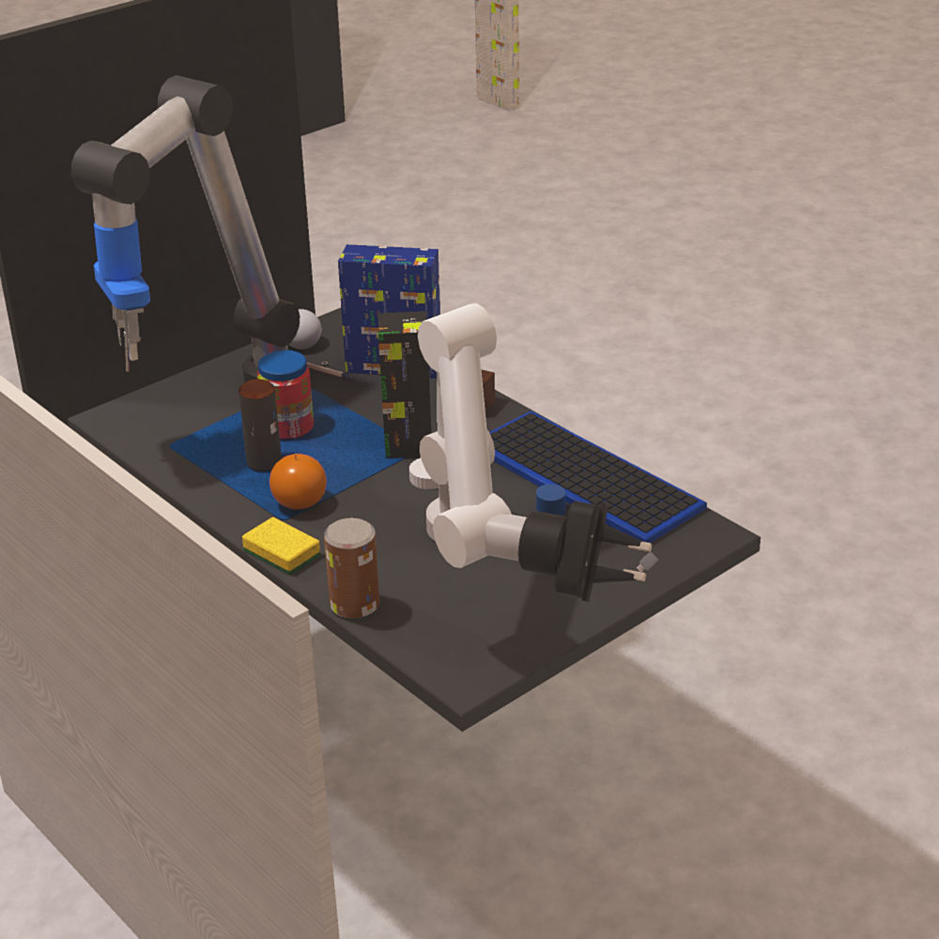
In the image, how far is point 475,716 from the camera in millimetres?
2075

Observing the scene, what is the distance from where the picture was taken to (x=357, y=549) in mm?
2155

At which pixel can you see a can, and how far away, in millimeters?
[260, 424], 2468 millimeters

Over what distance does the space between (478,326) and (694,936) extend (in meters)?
1.06

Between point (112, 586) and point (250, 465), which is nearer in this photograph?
point (112, 586)

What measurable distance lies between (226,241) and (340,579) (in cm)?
63.9

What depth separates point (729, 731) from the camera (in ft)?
9.83

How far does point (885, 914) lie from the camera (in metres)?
2.64

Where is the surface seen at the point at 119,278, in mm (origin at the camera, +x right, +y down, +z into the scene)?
(-488, -266, 2344)

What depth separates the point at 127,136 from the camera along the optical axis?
230.7 cm

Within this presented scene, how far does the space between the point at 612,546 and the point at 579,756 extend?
727 mm

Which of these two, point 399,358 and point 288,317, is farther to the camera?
point 288,317

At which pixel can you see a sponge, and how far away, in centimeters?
[281, 546], 231.5 centimeters

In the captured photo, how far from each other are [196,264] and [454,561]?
3.264 feet

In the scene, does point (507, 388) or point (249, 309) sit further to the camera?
point (507, 388)

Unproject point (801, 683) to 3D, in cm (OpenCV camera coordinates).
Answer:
(61.2, 39.4, 310.1)

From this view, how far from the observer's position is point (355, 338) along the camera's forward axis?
8.936 feet

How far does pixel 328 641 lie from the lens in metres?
3.23

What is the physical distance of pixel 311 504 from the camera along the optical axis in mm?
2411
